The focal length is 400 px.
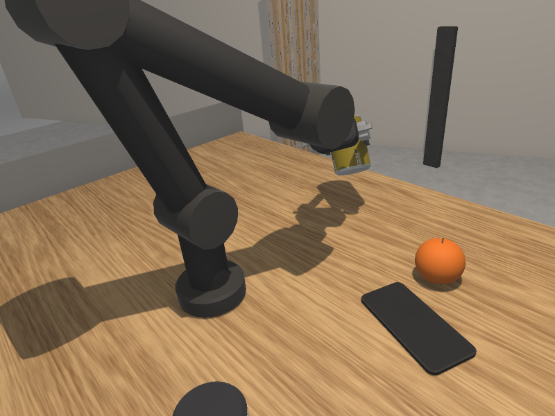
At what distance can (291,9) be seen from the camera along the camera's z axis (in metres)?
2.25

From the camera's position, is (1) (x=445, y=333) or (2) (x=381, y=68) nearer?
(1) (x=445, y=333)

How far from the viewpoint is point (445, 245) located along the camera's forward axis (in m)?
0.61

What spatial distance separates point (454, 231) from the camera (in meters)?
0.76

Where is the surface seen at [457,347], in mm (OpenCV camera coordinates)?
(235, 182, 520)

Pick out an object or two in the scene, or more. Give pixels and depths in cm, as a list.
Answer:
- phone (418, 328): 55.2 cm

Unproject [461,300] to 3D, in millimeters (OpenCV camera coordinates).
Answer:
(279, 140, 604)

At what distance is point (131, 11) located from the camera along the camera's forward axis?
15.58 inches

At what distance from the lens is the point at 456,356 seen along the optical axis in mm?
508

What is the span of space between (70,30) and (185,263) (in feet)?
1.16

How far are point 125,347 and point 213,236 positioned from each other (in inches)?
8.14

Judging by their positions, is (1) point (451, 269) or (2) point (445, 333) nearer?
(2) point (445, 333)

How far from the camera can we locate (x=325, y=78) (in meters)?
2.81

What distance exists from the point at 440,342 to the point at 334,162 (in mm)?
403

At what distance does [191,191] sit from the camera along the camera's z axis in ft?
1.73

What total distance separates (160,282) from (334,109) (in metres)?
0.42

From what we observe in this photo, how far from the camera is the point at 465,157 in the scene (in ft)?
8.41

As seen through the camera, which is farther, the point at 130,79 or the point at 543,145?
the point at 543,145
